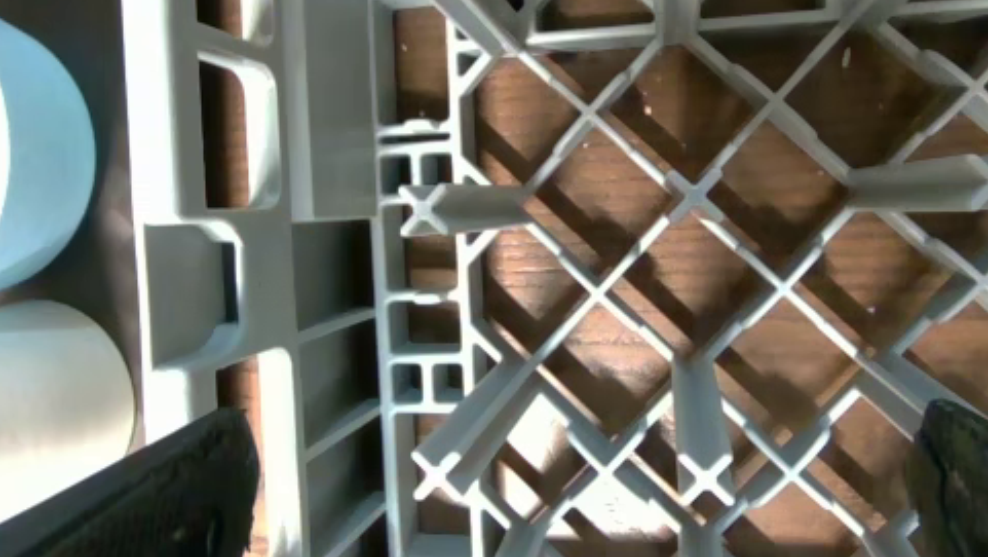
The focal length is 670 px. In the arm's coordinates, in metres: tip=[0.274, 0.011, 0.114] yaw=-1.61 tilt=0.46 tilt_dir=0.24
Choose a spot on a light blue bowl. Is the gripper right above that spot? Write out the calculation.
Light blue bowl: at (5, 116)
Where the gripper would land: (624, 329)
Offset right in the image ≈ -0.182 m
Offset up in the image ≈ 0.066 m
Image right, in the arm's axes = (cos(yaw), sin(yaw)) = (cos(-1.61), sin(-1.61)) = (-0.039, -0.999)
Image up, in the arm's axes = (-sin(yaw), cos(yaw)) = (0.999, -0.039)
Move = offset right * image right + offset up * image up = -0.182 * (-0.039, -0.999) + 0.066 * (0.999, -0.039) = (0.073, 0.179) m
New position = tip + move = (0.274, 0.011) + (0.073, 0.179) = (0.347, 0.190) m
Length of the move = sqrt(0.073^2 + 0.179^2) = 0.193 m
Lined up (within 0.02 m)? 0.193 >= 0.02, so no
